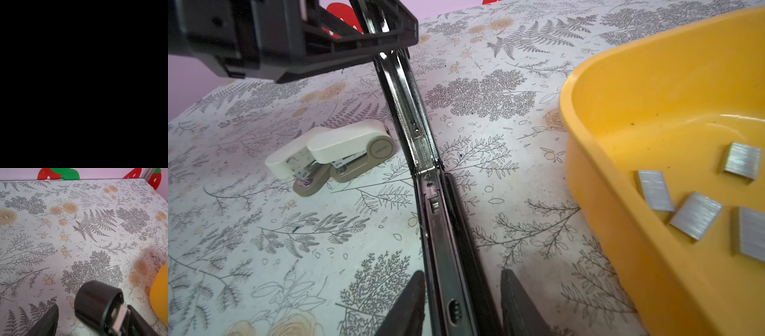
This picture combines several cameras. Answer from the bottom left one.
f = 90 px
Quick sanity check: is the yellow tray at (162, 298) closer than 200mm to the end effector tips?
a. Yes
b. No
a
